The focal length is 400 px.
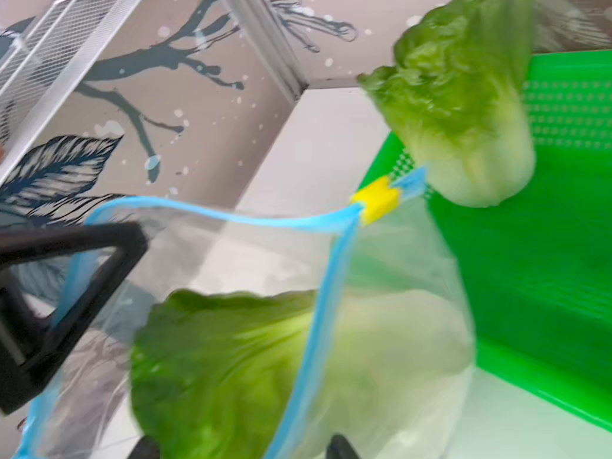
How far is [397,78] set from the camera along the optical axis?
361mm

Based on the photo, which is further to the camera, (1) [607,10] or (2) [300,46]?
(2) [300,46]

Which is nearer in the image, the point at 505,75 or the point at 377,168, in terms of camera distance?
the point at 505,75

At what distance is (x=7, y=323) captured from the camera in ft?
0.47

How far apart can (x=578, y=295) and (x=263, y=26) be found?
577 mm

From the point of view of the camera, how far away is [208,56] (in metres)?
0.65

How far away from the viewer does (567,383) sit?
0.28 metres

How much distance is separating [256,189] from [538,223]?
39.2 cm

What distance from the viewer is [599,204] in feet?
1.35

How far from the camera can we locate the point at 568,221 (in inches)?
16.39

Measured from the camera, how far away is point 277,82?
2.530ft

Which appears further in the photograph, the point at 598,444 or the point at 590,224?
the point at 590,224

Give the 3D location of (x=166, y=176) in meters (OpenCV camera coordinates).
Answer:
(-0.234, -0.083, 0.630)

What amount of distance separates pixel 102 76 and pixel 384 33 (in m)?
0.42

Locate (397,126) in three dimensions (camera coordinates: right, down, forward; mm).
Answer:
(84, -93, 405)

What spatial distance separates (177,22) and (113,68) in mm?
128

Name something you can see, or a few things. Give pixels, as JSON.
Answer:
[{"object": "clear blue-rimmed zipper bag", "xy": [221, 215]}]

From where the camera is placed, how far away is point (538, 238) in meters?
0.42
